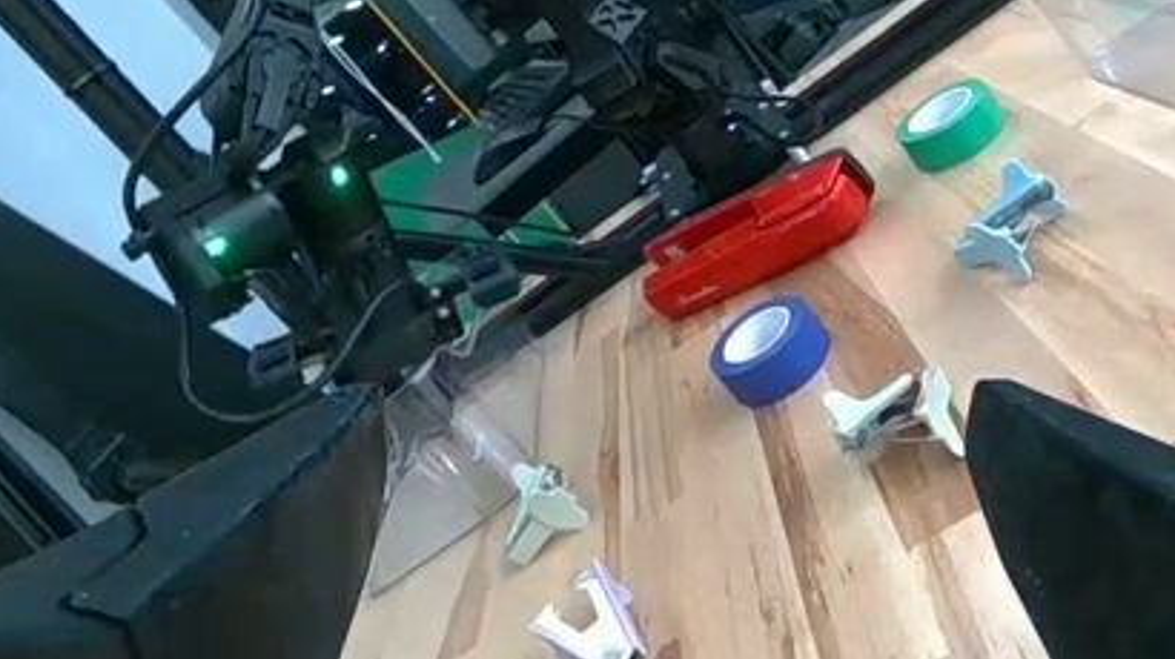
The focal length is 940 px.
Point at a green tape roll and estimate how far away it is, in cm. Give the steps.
Location: (952, 124)
Opposite edges: (908, 155), (994, 98)
Size in the image = √((994 − 908)² + (155 − 98)²) = 103 px
Real size ≈ 5.9 cm
Distance = focal length × real size / size in the image = 940 × 5.9 / 103 = 53.8 cm
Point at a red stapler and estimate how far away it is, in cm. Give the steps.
Location: (795, 216)
Opposite edges: (644, 288), (872, 180)
Size in the image = √((872 − 644)² + (288 − 180)²) = 252 px
Real size ≈ 16.9 cm
Distance = focal length × real size / size in the image = 940 × 16.9 / 252 = 63.0 cm
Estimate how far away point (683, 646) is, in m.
0.38
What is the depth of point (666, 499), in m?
0.48
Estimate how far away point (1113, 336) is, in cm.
36.1
